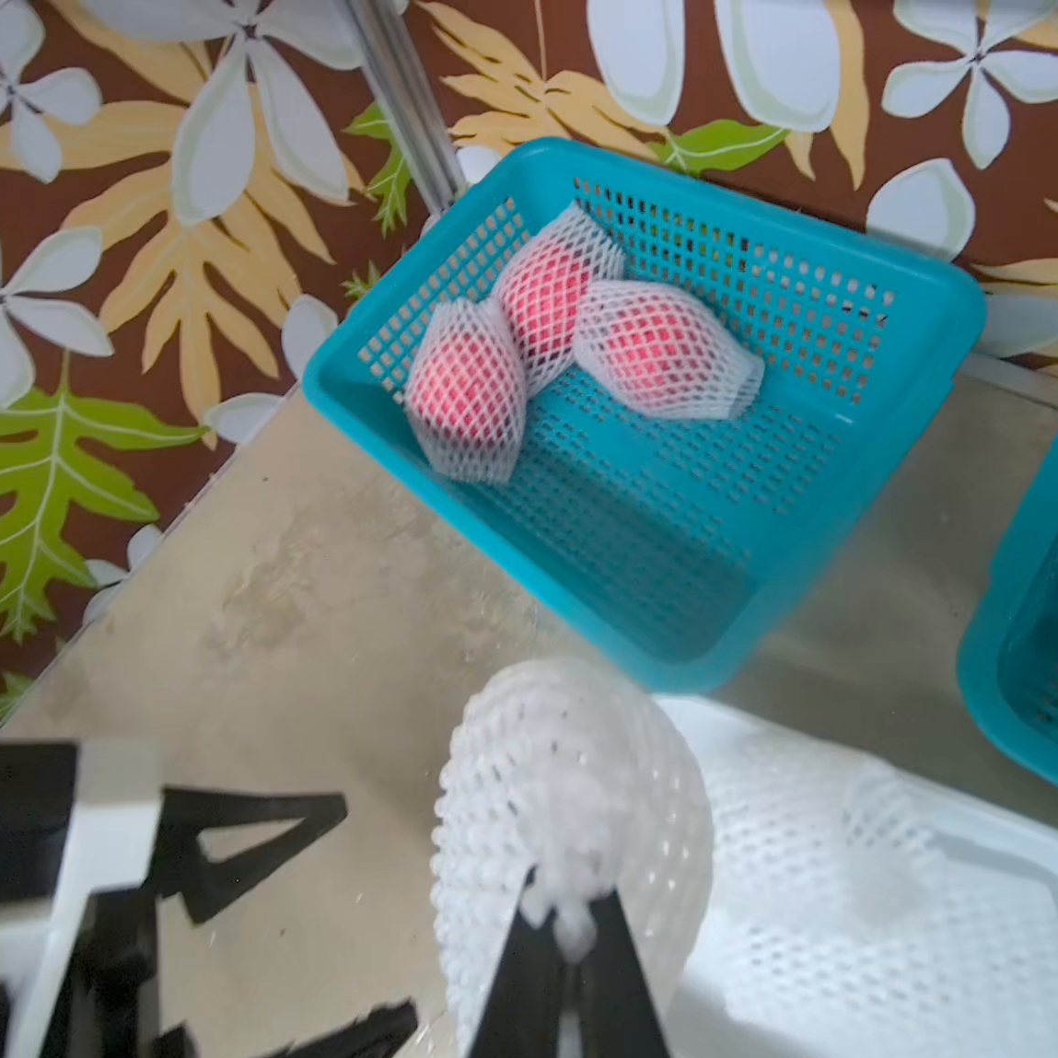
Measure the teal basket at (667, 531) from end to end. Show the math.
Real size ≈ 26.2 cm
Edges: (492, 557), (775, 207)
Apparent size = √((775 − 492)² + (557 − 207)²) = 450 px
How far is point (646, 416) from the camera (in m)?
0.44
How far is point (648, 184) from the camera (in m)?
0.42
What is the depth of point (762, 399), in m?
0.44
